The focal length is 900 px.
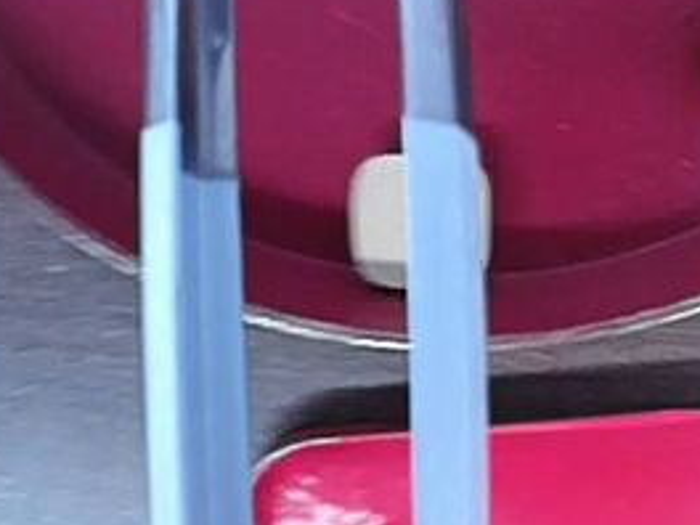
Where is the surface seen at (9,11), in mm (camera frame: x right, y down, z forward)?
(-82, -60, 199)

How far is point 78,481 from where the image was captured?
0.215 meters

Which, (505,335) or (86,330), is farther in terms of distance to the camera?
(86,330)

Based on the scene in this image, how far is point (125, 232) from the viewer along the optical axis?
0.602ft

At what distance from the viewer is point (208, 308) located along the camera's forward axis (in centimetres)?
6.5

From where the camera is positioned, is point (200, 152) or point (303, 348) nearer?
point (200, 152)

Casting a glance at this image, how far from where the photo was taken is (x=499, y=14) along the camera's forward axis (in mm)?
184

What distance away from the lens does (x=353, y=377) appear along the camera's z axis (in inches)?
7.91

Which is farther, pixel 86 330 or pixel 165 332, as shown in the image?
pixel 86 330

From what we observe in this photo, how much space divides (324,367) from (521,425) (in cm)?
4.6

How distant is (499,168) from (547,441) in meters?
0.060

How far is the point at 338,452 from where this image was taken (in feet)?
0.654

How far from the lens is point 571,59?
0.182 metres

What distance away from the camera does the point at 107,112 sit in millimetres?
199

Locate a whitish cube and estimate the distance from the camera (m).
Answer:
(380, 221), 0.182 m

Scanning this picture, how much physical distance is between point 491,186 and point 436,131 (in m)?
0.129

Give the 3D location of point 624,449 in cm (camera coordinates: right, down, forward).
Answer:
(6.0, 4.1, 19.0)
